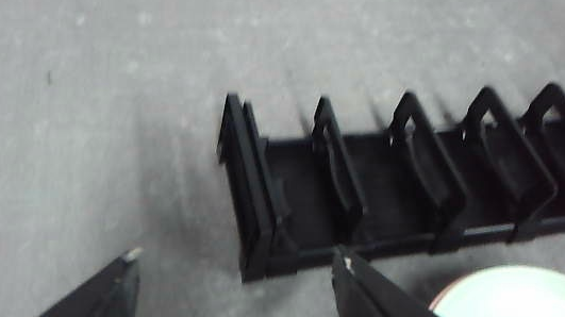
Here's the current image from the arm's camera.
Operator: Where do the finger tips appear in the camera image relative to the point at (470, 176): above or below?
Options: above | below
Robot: below
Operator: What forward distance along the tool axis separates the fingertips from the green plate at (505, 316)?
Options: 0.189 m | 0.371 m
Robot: 0.189 m
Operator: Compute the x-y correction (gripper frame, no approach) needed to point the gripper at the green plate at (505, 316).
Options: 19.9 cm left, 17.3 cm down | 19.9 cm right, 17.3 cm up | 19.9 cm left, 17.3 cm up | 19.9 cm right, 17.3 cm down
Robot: 19.9 cm right, 17.3 cm down
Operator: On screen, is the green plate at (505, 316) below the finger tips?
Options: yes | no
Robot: yes
